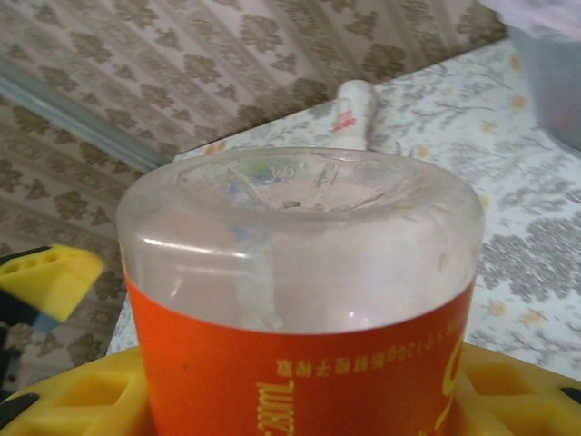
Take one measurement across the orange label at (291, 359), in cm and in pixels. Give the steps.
Real size ~ 4.9 cm
Endpoints: (143, 357), (457, 362)
Size in pixels = sqrt((457 - 143)**2 + (362 - 357)**2) = 314 px
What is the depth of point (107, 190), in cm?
83.8
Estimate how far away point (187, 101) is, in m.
0.707
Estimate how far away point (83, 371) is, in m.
0.067
